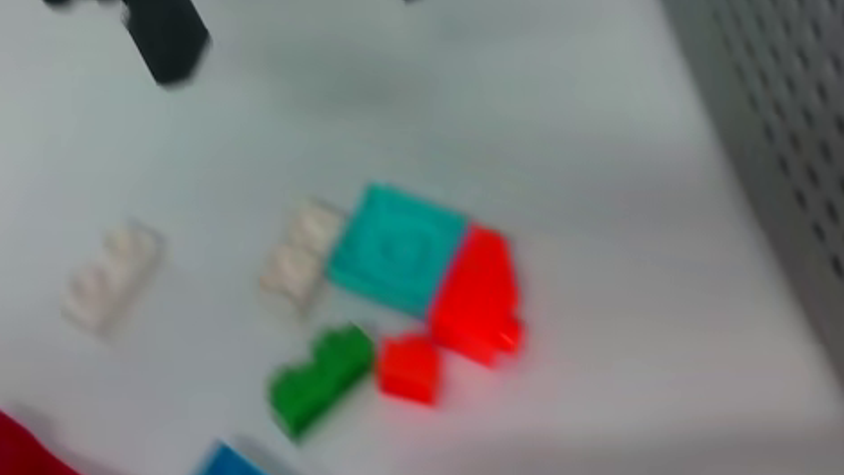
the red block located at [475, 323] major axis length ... 3.1 centimetres
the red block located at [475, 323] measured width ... 2.0 centimetres
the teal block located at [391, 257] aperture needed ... 3.0 centimetres
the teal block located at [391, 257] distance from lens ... 30.5 centimetres
